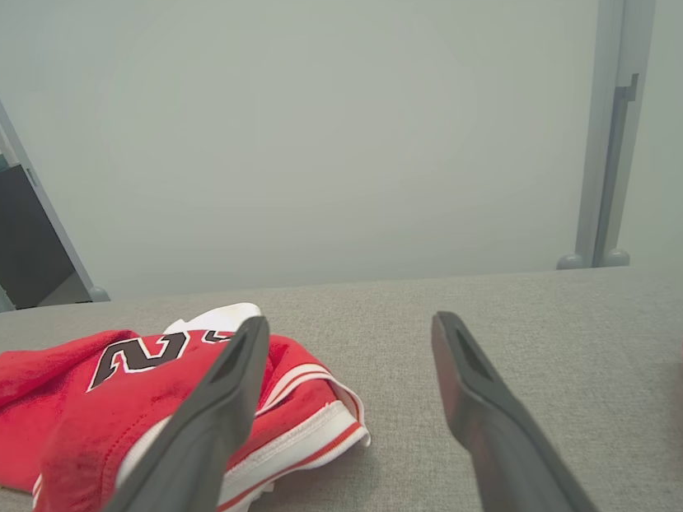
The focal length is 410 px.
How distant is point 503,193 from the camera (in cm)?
62.2

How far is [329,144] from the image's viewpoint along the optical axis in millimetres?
628

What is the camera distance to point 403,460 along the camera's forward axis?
8.58 inches

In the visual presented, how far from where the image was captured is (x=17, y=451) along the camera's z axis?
255 mm

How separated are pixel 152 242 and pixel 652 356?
76.1cm

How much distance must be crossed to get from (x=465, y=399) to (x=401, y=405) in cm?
18.6

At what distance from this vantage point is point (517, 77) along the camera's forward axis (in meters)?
0.548

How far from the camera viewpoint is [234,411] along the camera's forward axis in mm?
78

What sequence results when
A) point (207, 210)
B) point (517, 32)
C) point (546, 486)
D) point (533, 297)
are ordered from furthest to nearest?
point (207, 210), point (517, 32), point (533, 297), point (546, 486)

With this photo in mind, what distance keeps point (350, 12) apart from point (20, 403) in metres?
0.561

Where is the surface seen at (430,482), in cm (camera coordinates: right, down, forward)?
(4.5, 11.5, 20.4)

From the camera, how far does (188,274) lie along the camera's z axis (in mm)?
788

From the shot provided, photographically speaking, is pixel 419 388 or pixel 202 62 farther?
pixel 202 62

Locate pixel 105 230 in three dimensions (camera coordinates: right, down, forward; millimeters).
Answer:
(-449, -48, 772)

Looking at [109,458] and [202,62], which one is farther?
[202,62]

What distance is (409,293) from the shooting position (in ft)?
1.273

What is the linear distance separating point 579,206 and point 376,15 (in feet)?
1.335

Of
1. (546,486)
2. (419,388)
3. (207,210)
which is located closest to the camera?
(546,486)

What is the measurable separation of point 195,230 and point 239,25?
0.348m

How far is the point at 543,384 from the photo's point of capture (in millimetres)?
250

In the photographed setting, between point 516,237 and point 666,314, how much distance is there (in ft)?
1.199

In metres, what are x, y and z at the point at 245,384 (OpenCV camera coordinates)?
(-0.019, 0.026, 0.082)

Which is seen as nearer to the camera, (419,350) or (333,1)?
(419,350)
